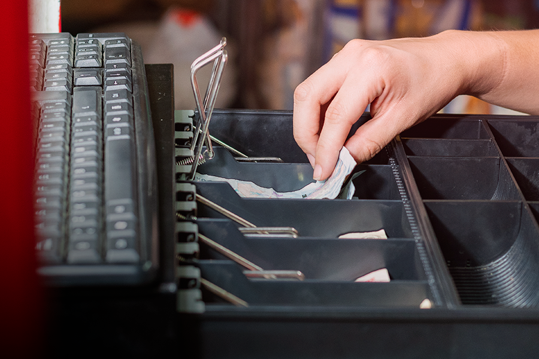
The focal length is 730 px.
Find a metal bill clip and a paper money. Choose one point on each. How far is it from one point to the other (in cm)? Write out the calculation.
Metal bill clip: pixel (207, 102), depth ≈ 59.7 cm
Paper money: pixel (303, 192), depth ≈ 60.3 cm
Offset in the image plane ≈ 10.8 cm
Depth offset = 60.3 - 59.7 = 0.6 cm
Distance = sqrt(offset in the image plane^2 + depth offset^2) = sqrt(10.8^2 + 0.6^2) = 10.8 cm
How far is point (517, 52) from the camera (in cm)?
69.5
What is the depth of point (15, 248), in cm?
38.5
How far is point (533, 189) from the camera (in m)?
0.610
